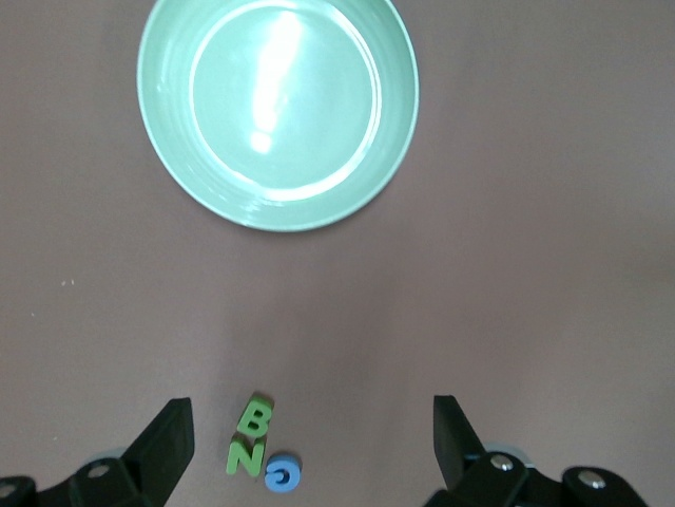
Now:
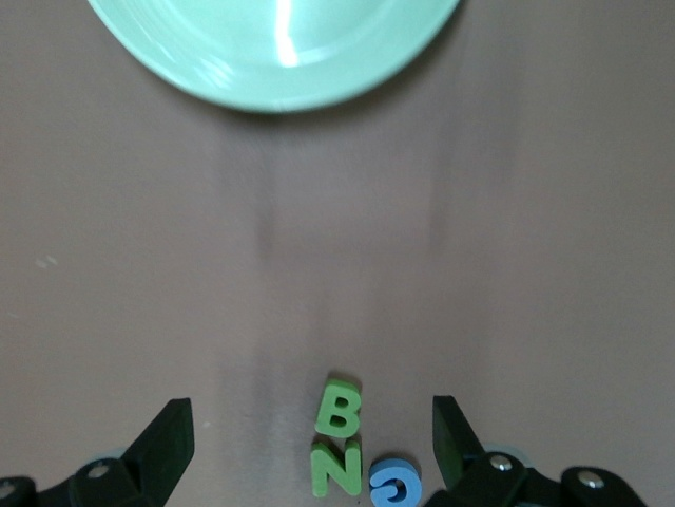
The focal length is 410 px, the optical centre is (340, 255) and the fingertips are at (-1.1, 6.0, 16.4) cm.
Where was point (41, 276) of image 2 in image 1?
[61, 291]
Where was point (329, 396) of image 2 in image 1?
[250, 408]
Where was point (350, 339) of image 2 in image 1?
[273, 373]
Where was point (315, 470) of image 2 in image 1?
[231, 456]
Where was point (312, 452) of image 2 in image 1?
[231, 443]
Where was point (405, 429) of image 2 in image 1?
[297, 436]
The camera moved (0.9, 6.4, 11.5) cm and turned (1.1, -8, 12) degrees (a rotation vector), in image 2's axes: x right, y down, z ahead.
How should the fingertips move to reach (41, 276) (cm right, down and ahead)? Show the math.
Match in image 1: (61, 291)
Lens distortion: small
Without the rotation = (61, 291) rotated by (-1.1, 8, -12) degrees = (150, 343)
Shift in x = 150 − 41 = 109 px
Pixels from centre = 150 − 340 = -190 px
Depth = (focal length × move right − pixels from centre × move ahead) / shift = (410 × 0.9 − (-190) × 11.5) / 109 = (369 − (-2185)) / 109 = 2554 / 109 = 23.4 cm
Right of the camera ≈ -17.3 cm
Down from the camera ≈ 1.2 cm
Offset = (right, down, depth) − fingertips = (-17.3, 1.2, 23.4) − (-1.1, 6.0, 16.4) = (-16.2, -4.8, 7.0) cm
Would closing now pinch that exact spot? no
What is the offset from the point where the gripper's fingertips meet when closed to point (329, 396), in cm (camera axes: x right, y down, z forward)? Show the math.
Match in image 1: (250, 408)
Lens distortion: small
Without the rotation = (250, 408) rotated by (-1.1, 8, -12) degrees = (342, 424)
Shift in y = 424 − 396 = 28 px
Pixels from centre = 424 − 255 = 169 px
Depth = (focal length × move down − pixels from centre × move ahead) / shift = (410 × 6.4 − 169 × 11.5) / 28 = (2624 − 1943.5) / 28 = 680.5 / 28 = 24.3 cm
Right of the camera = (x − centre x) × depth / focal length = (329 − 340) × 24.3 / 410 = -0.7 cm
Down from the camera = (y − centre y) × depth / focal length = (396 − 255) × 24.3 / 410 = 8.4 cm
Offset = (right, down, depth) − fingertips = (-0.7, 8.4, 24.3) − (-1.1, 6.0, 16.4) = (0.4, 2.4, 7.9) cm
Would closing now pinch that exact spot? no
